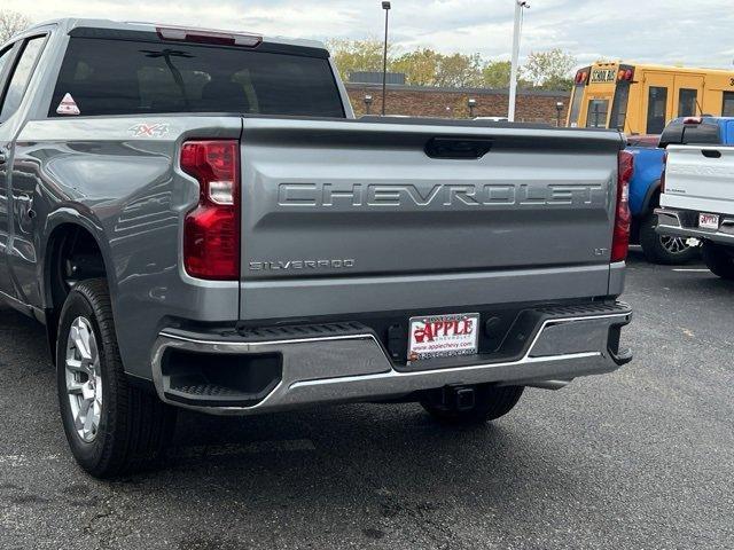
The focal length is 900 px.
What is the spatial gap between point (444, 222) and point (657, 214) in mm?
7717

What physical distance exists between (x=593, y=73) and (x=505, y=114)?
4064cm

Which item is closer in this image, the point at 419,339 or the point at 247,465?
the point at 419,339

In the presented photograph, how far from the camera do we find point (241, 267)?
3.15 m

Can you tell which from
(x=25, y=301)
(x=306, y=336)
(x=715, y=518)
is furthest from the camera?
(x=25, y=301)

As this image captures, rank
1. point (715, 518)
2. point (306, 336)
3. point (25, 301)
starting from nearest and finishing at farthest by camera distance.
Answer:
point (306, 336) < point (715, 518) < point (25, 301)

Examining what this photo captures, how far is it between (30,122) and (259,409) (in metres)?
2.54

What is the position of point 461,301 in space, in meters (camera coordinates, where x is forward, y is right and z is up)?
(3.62, 0.38, -0.11)

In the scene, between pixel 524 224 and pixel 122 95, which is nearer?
pixel 524 224

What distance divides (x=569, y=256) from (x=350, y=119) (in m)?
1.21

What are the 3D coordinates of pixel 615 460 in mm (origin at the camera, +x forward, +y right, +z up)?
(4504, 1245, -929)

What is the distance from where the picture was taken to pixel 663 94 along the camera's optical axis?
1697 cm

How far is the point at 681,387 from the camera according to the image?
5.91 meters

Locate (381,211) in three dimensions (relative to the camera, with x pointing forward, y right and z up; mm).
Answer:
(3373, 54, 239)

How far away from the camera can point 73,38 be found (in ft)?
16.4

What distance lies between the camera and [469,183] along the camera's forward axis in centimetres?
357

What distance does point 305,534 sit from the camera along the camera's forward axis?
3535mm

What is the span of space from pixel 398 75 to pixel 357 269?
2440 inches

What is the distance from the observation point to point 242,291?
3162mm

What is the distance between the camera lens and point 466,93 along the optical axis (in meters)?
55.8

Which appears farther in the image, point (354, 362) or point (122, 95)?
point (122, 95)

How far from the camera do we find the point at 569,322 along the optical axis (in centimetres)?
373

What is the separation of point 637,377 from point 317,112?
9.19ft
